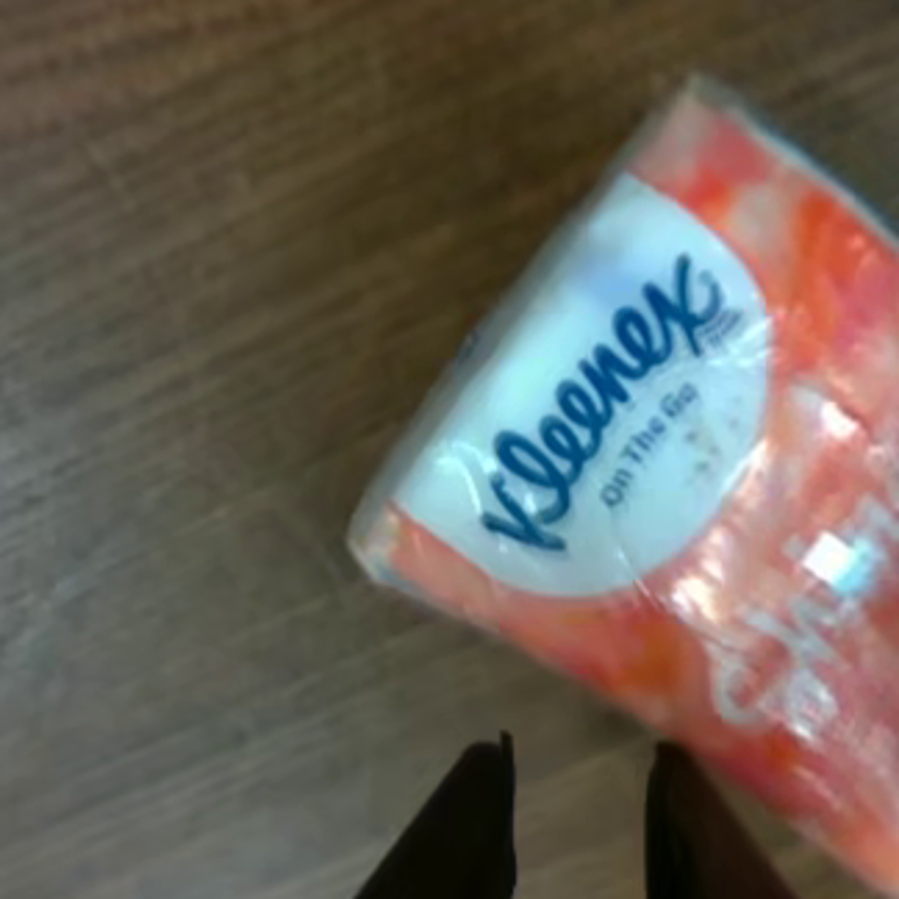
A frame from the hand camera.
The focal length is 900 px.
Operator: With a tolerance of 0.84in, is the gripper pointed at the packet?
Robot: Nope
